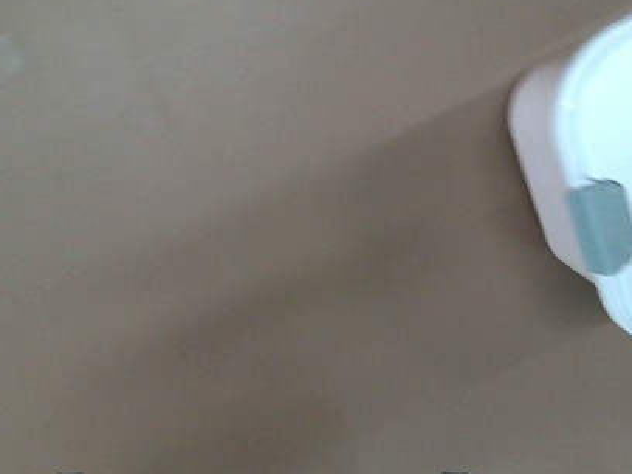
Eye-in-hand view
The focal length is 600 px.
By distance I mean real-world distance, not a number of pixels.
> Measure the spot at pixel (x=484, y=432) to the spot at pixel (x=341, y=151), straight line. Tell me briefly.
Close to 32.8cm.
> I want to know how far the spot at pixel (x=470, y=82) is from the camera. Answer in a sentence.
The depth is 52.1cm.
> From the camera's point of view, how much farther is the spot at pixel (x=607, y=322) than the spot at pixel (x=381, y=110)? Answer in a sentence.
It's 8.1cm farther away.
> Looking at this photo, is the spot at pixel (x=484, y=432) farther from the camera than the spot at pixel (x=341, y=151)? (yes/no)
yes
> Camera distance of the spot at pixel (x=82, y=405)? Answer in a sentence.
That's 54.0cm.
